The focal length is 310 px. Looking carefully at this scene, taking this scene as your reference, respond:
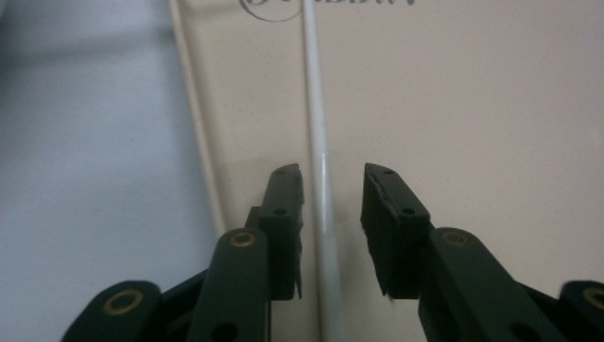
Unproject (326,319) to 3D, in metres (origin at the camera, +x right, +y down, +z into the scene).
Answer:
(0.009, 0.051, 0.105)

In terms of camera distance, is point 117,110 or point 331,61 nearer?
point 117,110

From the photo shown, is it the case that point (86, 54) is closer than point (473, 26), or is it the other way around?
point (86, 54)

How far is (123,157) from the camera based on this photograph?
0.103 meters

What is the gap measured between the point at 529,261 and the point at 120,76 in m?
0.186

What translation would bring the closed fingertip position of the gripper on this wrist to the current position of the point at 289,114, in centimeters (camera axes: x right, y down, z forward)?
(-1.5, -2.9, 1.2)

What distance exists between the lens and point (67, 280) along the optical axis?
0.089m

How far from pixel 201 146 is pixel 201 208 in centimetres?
2.2

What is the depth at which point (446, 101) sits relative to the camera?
0.493 ft

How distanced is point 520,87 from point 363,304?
0.489ft

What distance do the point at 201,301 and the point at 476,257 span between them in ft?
0.179

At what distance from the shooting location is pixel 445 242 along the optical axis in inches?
2.66

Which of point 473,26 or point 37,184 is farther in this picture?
point 473,26

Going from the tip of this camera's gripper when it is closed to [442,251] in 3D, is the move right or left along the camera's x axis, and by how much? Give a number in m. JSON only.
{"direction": "right", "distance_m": 0.019}

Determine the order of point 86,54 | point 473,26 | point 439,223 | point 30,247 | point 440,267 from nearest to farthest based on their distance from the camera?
1. point 440,267
2. point 30,247
3. point 86,54
4. point 439,223
5. point 473,26

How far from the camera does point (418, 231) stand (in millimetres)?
72

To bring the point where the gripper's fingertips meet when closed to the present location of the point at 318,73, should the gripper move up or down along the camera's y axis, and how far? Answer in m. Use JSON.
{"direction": "up", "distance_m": 0.048}

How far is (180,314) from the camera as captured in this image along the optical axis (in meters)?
0.062

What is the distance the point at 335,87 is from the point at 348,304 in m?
0.087

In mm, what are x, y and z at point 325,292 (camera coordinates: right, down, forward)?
(9, 43, 108)

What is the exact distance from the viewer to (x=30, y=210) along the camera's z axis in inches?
3.60

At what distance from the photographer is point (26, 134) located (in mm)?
97

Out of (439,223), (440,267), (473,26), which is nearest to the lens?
(440,267)

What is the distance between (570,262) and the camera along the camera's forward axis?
0.475 feet

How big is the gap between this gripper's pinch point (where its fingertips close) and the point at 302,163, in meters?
0.016

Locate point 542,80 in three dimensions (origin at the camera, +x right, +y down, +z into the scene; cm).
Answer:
(14.0, -5.2, 17.7)
